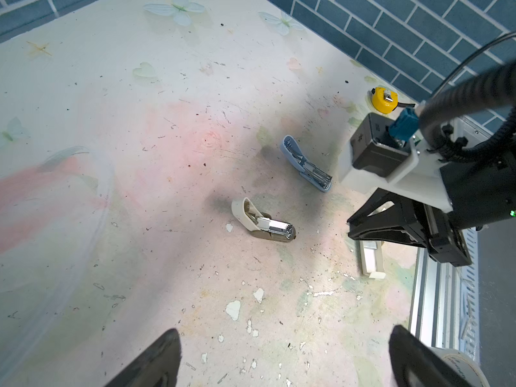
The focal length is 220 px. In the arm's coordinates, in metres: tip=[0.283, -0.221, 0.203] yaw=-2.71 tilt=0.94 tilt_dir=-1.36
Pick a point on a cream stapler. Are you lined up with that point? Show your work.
Cream stapler: pixel (263, 224)
Where the gripper would land if lowered straight down: (235, 328)
Gap right in the image ≈ 0.026 m
Gap up in the image ≈ 0.119 m
Image right, in the arm's axes = (cos(yaw), sin(yaw)) = (cos(-2.71), sin(-2.71)) = (-0.908, -0.418)
Image up, in the arm's axes = (-sin(yaw), cos(yaw)) = (0.418, -0.908)
Move = gap right × image right + gap up × image up = 0.026 × (-0.908, -0.418) + 0.119 × (0.418, -0.908) = (0.026, -0.119) m
Goal = tip + move = (0.283, -0.221) + (0.026, -0.119) = (0.309, -0.340) m
Length of the move = √(0.026² + (-0.119)²) = 0.122 m
Lined up (within 0.02 m)? 0.122 ≥ 0.02, so no
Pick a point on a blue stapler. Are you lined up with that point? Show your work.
Blue stapler: pixel (305, 163)
Where the gripper would land if lowered straight down: (235, 328)
Gap right in the image ≈ 0.095 m
Gap up in the image ≈ 0.229 m
Image right, in the arm's axes = (cos(yaw), sin(yaw)) = (cos(-2.71), sin(-2.71)) = (-0.908, -0.418)
Image up, in the arm's axes = (-sin(yaw), cos(yaw)) = (0.418, -0.908)
Move = gap right × image right + gap up × image up = 0.095 × (-0.908, -0.418) + 0.229 × (0.418, -0.908) = (0.009, -0.248) m
Goal = tip + move = (0.283, -0.221) + (0.009, -0.248) = (0.292, -0.469) m
Length of the move = √(0.009² + (-0.248)²) = 0.248 m
Lined up (within 0.02 m)? 0.248 ≥ 0.02, so no
